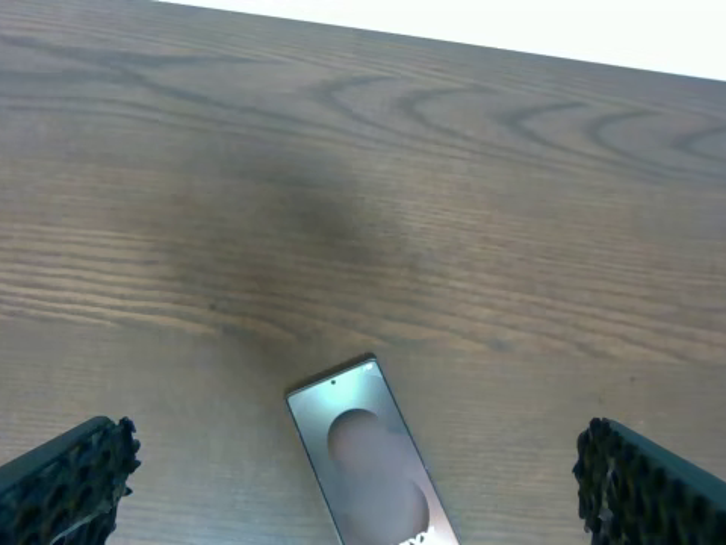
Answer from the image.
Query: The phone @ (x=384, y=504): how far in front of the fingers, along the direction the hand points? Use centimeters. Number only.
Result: 17.0
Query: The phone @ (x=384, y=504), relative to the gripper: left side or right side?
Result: right
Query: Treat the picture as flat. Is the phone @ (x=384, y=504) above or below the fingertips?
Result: below
